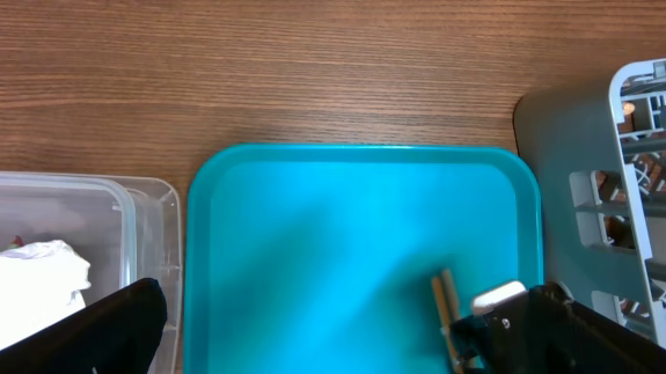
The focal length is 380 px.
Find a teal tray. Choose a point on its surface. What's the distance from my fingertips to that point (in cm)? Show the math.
Where the fingertips would meet: pixel (341, 299), depth ≈ 9.5 cm
Teal tray: pixel (329, 225), depth ≈ 31.9 cm
Ahead = object depth − fingertip depth = 31.9 − 9.5 = 22.4 cm
Right of the fingertips ≈ -1.2 cm
Down from the fingertips ≈ 1.6 cm
Distance = √(ahead² + right² + down²) = √(22.4² + (-1.2)² + 1.6²) = 22.5 cm
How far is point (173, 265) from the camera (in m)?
0.291
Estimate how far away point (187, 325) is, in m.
0.284
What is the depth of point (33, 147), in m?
0.289
